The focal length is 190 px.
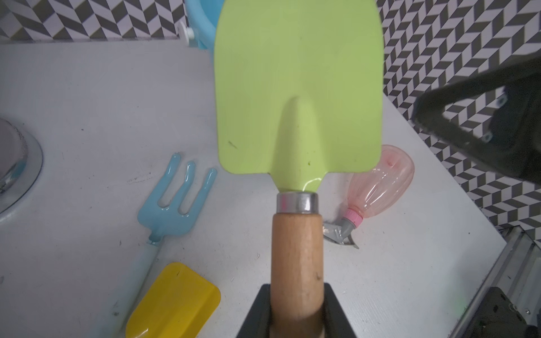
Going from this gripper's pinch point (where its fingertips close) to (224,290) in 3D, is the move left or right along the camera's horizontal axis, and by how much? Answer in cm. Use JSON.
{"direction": "left", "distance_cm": 7.4}

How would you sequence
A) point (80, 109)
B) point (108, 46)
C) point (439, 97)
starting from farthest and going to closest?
point (108, 46) > point (80, 109) > point (439, 97)

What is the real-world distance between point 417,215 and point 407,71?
15.56 inches

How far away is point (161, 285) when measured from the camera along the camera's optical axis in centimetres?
21.0

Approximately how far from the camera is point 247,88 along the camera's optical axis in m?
0.09

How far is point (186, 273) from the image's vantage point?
0.710 feet

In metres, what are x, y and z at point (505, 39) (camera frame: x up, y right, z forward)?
(0.260, 0.438, 0.373)

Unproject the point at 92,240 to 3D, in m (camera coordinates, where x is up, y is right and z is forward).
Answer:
(-0.068, -0.225, 0.222)

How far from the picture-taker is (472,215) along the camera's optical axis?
0.42 metres

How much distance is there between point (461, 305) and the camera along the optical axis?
31.8 centimetres

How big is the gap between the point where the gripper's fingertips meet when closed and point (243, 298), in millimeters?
178

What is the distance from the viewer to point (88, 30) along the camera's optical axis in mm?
354

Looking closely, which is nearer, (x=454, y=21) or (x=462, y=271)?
(x=462, y=271)

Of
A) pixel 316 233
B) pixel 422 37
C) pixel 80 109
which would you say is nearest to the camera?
pixel 316 233

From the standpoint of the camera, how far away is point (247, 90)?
8.7 centimetres

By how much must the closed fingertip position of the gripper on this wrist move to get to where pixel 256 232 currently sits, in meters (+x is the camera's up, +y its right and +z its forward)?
(-0.024, -0.039, 0.182)

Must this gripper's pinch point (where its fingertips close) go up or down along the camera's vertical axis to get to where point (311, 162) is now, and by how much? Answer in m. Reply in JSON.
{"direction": "up", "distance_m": 0.057}

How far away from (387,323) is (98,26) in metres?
0.69

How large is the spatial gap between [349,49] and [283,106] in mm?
37

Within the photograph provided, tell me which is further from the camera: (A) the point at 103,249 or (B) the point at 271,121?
(A) the point at 103,249

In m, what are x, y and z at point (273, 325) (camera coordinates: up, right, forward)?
(-0.053, -0.004, 0.073)

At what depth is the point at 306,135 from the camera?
0.09 metres

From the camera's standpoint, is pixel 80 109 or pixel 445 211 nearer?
pixel 80 109

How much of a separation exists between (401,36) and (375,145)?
2.046 feet

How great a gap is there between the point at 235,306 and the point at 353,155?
0.23 meters

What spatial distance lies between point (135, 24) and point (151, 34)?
0.03 meters

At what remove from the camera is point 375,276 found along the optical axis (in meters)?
0.30
